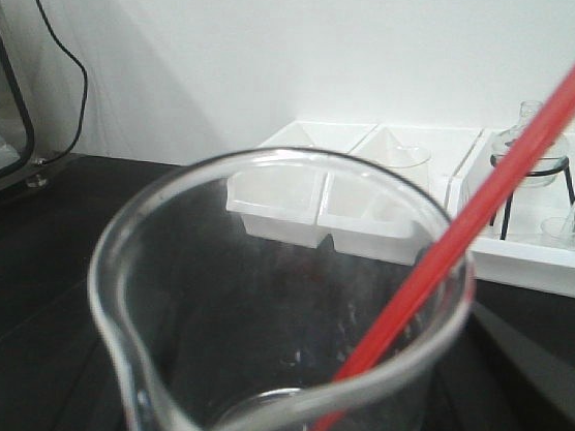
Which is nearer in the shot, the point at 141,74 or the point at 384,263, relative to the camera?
the point at 384,263

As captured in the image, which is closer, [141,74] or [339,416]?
[339,416]

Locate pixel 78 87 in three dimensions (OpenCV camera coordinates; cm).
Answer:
(-45.6, -28.0, 110.6)

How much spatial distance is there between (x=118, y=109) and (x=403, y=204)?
1093mm

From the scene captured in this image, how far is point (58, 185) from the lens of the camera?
107.9cm

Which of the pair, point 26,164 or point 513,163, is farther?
point 26,164

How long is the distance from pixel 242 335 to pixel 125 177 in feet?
3.34

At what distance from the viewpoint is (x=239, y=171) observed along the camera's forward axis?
0.366 feet

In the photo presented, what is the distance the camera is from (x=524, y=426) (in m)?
0.08

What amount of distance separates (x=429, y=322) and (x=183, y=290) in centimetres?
4.9

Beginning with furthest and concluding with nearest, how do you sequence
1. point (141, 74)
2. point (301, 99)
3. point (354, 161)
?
1. point (141, 74)
2. point (301, 99)
3. point (354, 161)

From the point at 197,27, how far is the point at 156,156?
319 millimetres

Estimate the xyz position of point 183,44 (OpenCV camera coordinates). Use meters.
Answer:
(-0.195, -0.321, 0.948)

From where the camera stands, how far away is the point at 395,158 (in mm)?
752

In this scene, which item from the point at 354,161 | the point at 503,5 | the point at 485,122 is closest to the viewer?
the point at 354,161

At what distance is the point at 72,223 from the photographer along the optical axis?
0.90 meters

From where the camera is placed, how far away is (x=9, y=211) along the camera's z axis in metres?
0.99

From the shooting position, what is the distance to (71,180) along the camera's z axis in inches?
43.13

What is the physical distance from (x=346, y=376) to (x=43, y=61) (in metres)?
1.18

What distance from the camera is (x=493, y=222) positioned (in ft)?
2.02

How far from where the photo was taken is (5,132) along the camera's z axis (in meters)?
1.00

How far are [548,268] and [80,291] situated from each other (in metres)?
0.58

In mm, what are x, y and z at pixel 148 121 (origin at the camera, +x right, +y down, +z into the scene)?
(-295, -200, 1077)
